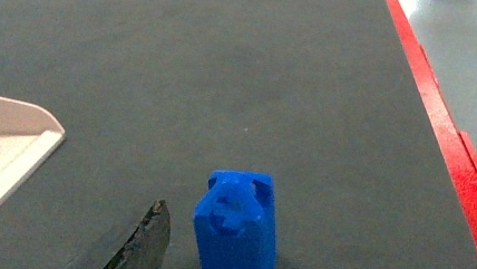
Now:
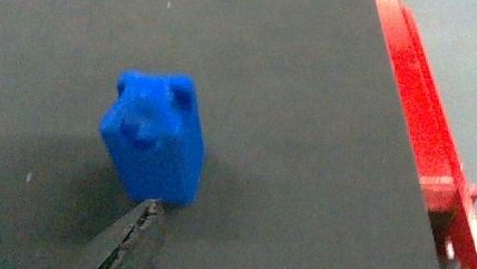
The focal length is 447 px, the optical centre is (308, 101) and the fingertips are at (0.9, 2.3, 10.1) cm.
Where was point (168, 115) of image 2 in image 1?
[252, 203]
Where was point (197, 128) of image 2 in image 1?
[273, 227]
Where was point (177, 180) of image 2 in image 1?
out of view
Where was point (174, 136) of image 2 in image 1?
[255, 224]
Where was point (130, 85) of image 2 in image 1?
[221, 177]
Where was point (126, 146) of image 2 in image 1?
[212, 234]
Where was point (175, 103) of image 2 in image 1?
[257, 195]
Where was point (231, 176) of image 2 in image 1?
out of view
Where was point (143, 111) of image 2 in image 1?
[231, 199]
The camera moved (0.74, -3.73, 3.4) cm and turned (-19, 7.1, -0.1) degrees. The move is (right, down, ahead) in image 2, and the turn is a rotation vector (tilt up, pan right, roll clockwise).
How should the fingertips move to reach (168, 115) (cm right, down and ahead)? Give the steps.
Same point in image 1: (252, 203)
Lens distortion: small
Without the rotation = (252, 203) rotated by (19, -7.1, 0.1) degrees = (196, 53)
Parallax in y = 53 - 115 = -62 px
Pixels from centre = 53 - 101 = -48 px
Depth = (focal length * move down - pixels from centre * move ahead) / parallax = (447 * (-3.73) - (-48) * 3.4) / (-62) = (-1667.31 - (-163.2)) / (-62) = -1504.11 / (-62) = 24.3 cm
Right of the camera = (x - centre x) * depth / focal length = (168 - 308) * 24.3 / 447 = -7.6 cm
Down from the camera = (y - centre y) * depth / focal length = (115 - 101) * 24.3 / 447 = 0.8 cm
Offset = (right, down, depth) - fingertips = (-7.6, 0.8, 24.3) - (0.9, 2.3, 10.1) = (-8.5, -1.5, 14.2) cm
Between the fingers? no
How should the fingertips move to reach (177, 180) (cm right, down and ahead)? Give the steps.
Same point in image 1: out of view, so can't triangulate
Depth: about 26.5 cm
Right of the camera = (x - centre x) * depth / focal length = (177 - 308) * 26.5 / 447 = -7.8 cm
Down from the camera = (y - centre y) * depth / focal length = (180 - 101) * 26.5 / 447 = 4.7 cm
Offset = (right, down, depth) - fingertips = (-7.8, 4.7, 26.5) - (0.9, 2.3, 10.1) = (-8.7, 2.4, 16.4) cm
Between the fingers? no
